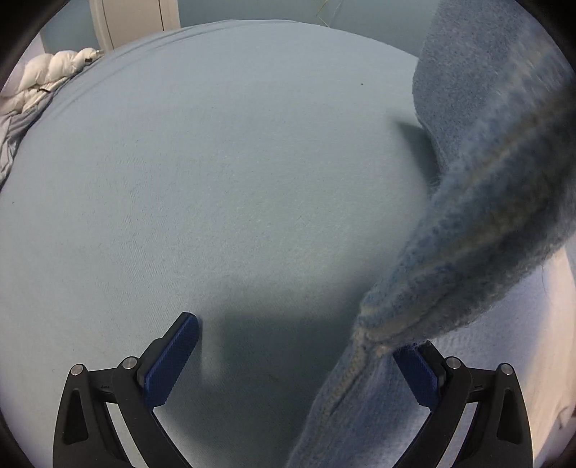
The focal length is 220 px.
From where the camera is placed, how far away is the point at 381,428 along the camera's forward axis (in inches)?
3.64

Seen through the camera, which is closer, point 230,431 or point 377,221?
point 230,431

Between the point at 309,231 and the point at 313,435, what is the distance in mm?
118

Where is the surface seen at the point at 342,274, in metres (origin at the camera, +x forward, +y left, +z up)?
(0.120, -0.029, -0.014)

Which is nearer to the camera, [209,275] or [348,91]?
[209,275]

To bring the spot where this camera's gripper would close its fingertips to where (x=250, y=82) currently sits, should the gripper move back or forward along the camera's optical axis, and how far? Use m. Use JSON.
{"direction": "forward", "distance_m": 0.048}

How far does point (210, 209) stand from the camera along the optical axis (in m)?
0.126

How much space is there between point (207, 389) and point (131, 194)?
0.439 ft

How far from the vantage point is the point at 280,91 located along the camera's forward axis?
175 millimetres

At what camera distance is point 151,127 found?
0.147 metres

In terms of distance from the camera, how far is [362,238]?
129 millimetres

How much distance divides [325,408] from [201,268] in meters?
0.102

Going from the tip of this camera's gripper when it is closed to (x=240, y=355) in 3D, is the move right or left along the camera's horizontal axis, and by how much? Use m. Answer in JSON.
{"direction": "left", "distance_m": 0.025}

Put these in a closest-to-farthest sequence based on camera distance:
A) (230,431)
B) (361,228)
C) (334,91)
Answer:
1. (230,431)
2. (361,228)
3. (334,91)

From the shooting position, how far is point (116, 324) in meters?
0.096

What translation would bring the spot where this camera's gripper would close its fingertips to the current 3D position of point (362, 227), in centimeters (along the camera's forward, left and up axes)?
(0.1, -4.4, 4.8)

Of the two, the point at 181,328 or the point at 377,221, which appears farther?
the point at 377,221

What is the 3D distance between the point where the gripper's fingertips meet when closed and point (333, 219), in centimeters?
5.8

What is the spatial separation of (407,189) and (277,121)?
115 millimetres

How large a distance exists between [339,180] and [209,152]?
0.305ft

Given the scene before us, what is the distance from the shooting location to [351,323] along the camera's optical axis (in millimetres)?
113

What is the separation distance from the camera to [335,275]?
120 mm

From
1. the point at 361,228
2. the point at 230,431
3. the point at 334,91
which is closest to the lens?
the point at 230,431

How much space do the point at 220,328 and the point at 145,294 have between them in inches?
1.89

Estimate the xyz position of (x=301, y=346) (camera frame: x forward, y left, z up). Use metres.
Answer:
(0.107, -0.006, -0.050)

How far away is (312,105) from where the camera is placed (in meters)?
0.171

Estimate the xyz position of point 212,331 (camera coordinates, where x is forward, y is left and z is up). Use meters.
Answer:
(0.104, 0.040, -0.042)
